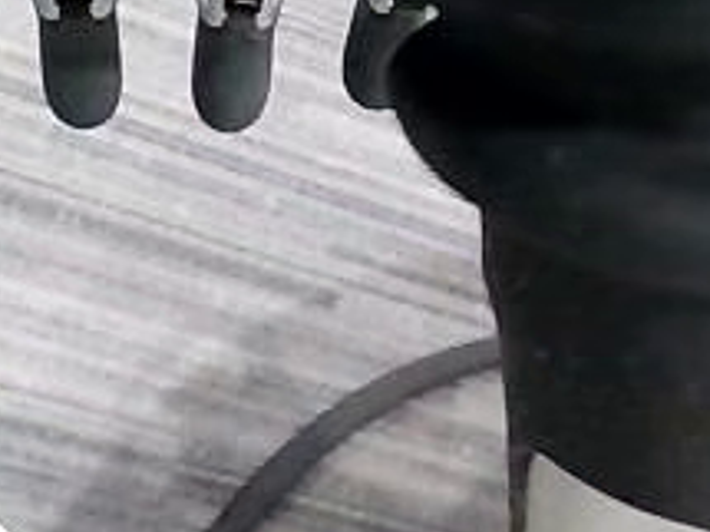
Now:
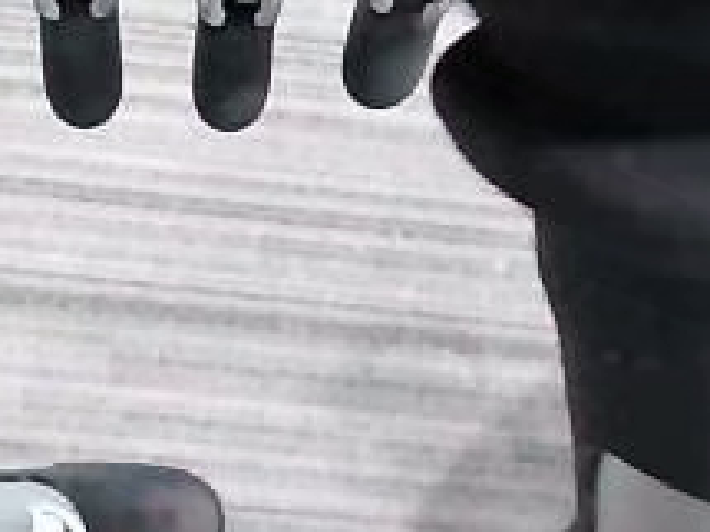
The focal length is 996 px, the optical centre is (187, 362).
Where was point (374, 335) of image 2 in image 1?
[143, 242]
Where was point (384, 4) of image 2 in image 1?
on the gripper
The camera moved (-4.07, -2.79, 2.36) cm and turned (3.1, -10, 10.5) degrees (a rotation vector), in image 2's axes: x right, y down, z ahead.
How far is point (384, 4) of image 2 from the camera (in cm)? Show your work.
In image 1: it moves with the camera, so can't triangulate
Depth by eye: about 16.1 cm
